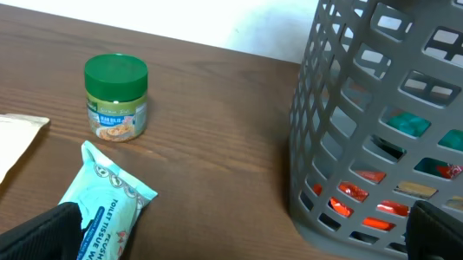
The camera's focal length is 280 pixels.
the green lid how wide
Report lengths in millimetres. Answer: 62
Please tell me the depth of the green lid as seen from the camera. Report lengths in millimetres. Answer: 296
